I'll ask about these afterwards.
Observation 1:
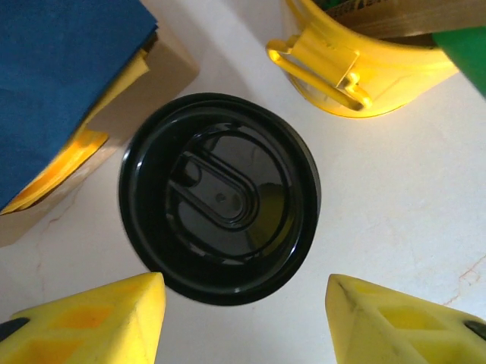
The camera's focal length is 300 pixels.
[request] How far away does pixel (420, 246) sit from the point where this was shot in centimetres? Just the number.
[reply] 17.8
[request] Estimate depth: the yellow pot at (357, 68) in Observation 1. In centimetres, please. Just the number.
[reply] 9.2
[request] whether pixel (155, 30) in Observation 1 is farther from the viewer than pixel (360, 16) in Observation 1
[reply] Yes
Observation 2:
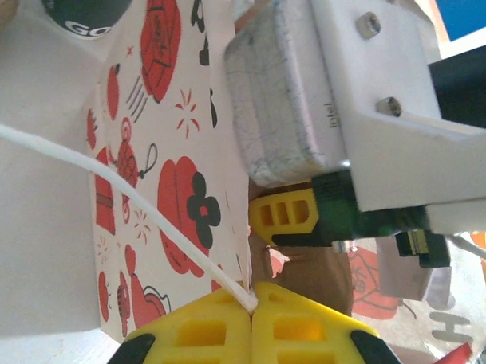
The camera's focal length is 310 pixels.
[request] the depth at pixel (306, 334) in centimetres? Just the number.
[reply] 7.2
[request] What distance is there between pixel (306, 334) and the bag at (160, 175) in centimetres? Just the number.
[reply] 8.9
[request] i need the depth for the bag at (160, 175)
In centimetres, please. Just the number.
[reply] 13.5
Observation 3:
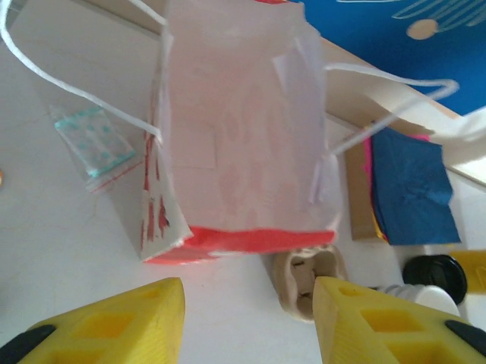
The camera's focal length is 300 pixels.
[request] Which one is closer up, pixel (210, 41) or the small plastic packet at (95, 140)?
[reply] pixel (210, 41)
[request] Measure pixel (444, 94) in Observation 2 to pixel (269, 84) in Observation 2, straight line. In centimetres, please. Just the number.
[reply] 8.4
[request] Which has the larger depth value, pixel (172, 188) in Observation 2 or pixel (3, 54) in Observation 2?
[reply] pixel (3, 54) in Observation 2
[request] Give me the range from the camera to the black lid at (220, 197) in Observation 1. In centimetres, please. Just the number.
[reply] 14.0
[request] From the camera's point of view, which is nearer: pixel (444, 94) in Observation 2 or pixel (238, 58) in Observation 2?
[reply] pixel (238, 58) in Observation 2
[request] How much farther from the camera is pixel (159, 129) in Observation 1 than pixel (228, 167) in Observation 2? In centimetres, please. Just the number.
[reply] 4.0
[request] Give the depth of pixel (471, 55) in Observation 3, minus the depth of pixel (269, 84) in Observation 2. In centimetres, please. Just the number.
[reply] 38.1
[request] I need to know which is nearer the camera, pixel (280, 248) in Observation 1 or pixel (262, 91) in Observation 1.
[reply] pixel (280, 248) in Observation 1
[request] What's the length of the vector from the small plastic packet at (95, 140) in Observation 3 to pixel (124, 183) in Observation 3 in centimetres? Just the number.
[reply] 7.0
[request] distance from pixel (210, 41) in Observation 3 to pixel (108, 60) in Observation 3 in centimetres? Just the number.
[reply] 22.5
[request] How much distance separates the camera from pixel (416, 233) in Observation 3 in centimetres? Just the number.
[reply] 53.0
